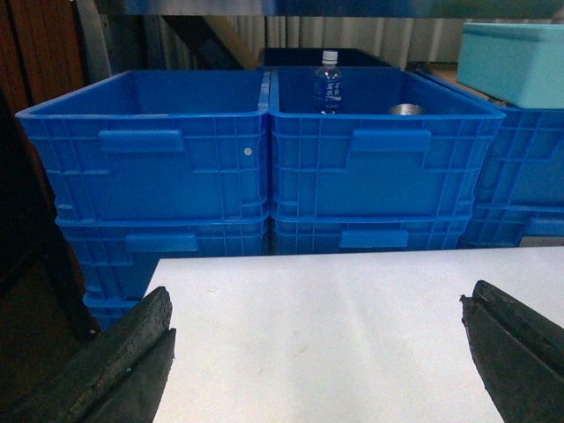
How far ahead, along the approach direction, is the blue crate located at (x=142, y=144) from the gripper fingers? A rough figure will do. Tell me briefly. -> About 35 cm.
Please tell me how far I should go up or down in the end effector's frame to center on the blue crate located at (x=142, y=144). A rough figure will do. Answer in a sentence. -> Shift 7 cm down.
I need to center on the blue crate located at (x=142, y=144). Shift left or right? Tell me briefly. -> My answer: left.
